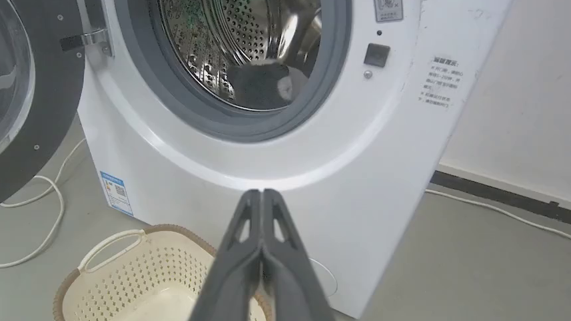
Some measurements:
distance from camera to the point at (435, 106)?
=> about 35 cm
What is the depth value of the machine at pixel (264, 162)? It may not be in the frame, in which case answer "None".
=> about 51 cm
